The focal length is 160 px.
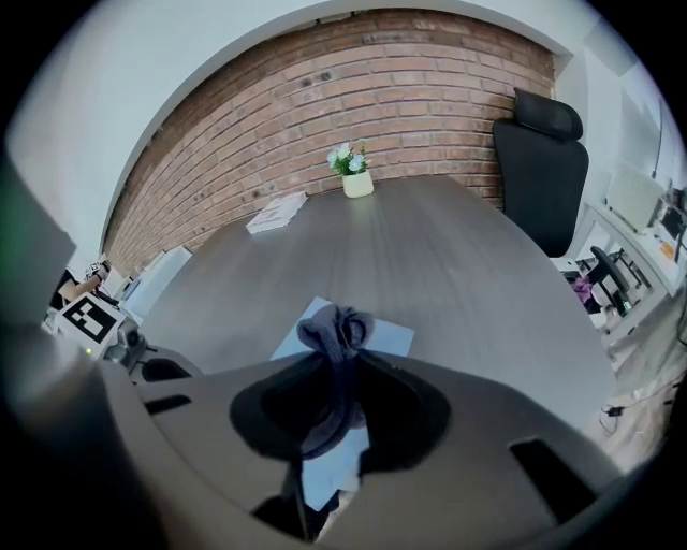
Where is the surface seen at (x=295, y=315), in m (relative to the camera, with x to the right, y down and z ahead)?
(-0.073, 0.068, 0.246)

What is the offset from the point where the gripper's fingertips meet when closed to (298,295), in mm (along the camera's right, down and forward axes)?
(-68, -12, 168)

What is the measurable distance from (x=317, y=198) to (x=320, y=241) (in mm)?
345

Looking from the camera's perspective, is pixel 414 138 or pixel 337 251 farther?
pixel 414 138

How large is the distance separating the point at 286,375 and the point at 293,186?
2.476 feet

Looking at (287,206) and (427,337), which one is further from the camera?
(287,206)

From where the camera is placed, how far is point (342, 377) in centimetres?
10.0

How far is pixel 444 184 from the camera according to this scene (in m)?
0.474

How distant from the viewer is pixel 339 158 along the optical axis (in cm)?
44.1

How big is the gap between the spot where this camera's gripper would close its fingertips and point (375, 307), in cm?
12.8

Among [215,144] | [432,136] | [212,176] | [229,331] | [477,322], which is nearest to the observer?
[477,322]

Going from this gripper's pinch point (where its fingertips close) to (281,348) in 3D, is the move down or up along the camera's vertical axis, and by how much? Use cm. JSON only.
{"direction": "down", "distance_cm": 5.1}

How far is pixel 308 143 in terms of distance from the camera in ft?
1.734

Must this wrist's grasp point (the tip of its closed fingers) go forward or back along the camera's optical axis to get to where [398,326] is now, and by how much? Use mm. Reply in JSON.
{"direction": "forward", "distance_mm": 76}

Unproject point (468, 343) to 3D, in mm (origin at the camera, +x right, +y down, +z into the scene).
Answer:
(148, 83, 152)

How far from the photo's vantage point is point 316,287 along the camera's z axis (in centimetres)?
27.9

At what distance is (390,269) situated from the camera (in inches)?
10.51

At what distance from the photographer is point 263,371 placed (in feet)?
0.224

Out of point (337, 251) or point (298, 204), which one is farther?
point (298, 204)

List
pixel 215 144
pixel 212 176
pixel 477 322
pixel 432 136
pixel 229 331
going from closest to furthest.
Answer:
pixel 477 322, pixel 229 331, pixel 432 136, pixel 215 144, pixel 212 176

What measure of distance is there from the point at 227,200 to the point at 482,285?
3.424ft

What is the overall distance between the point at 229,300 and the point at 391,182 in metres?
0.666

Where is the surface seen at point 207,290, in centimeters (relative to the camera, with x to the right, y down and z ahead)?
(-36.8, 4.9, 36.9)

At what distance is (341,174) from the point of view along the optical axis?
0.500 metres

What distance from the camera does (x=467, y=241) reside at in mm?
265

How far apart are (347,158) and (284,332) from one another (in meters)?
0.495

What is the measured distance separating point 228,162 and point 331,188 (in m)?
0.510
